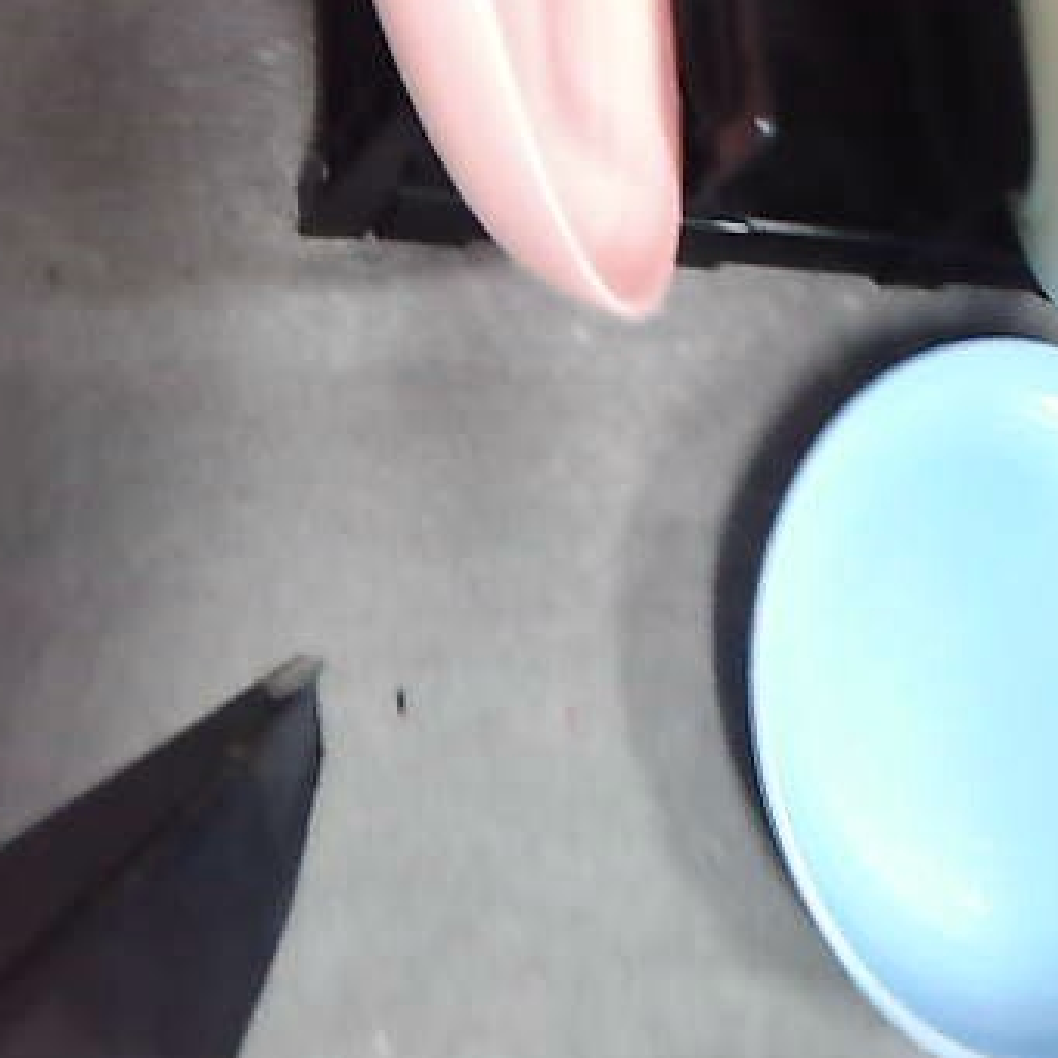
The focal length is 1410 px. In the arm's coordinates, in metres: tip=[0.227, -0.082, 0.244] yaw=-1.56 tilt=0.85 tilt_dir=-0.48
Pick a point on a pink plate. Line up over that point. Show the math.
Pink plate: pixel (560, 79)
Going straight down, the gripper lands at: (237, 827)
Gap right in the picture ≈ 0.040 m
Gap up in the picture ≈ 0.160 m
Picture right, in the arm's axes = (cos(yaw), sin(yaw)) = (cos(-1.56), sin(-1.56)) = (0.011, -1.000)
Picture up, in the arm's axes = (-sin(yaw), cos(yaw)) = (1.000, 0.011)
Move = gap right × picture right + gap up × picture up = 0.040 × (0.011, -1.000) + 0.160 × (1.000, 0.011) = (0.160, -0.038) m
Target = tip + move = (0.227, -0.082) + (0.160, -0.038) = (0.387, -0.120) m
Length of the move = √(0.160² + (-0.038)²) = 0.164 m
Lined up before moving (within 0.02 m)? 0.164 ≥ 0.02, so no
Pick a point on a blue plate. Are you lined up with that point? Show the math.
Blue plate: pixel (1000, 522)
Going straight down, the gripper lands at: (237, 827)
Gap right in the picture ≈ 0.211 m
Gap up in the picture ≈ 0.090 m
Picture right, in the arm's axes = (cos(yaw), sin(yaw)) = (cos(-1.56), sin(-1.56)) = (0.011, -1.000)
Picture up, in the arm's axes = (-sin(yaw), cos(yaw)) = (1.000, 0.011)
Move = gap right × picture right + gap up × picture up = 0.211 × (0.011, -1.000) + 0.090 × (1.000, 0.011) = (0.092, -0.210) m
Target = tip + move = (0.227, -0.082) + (0.092, -0.210) = (0.319, -0.292) m
Length of the move = √(0.092² + (-0.210)²) = 0.229 m
Lined up (within 0.02 m)? 0.229 ≥ 0.02, so no
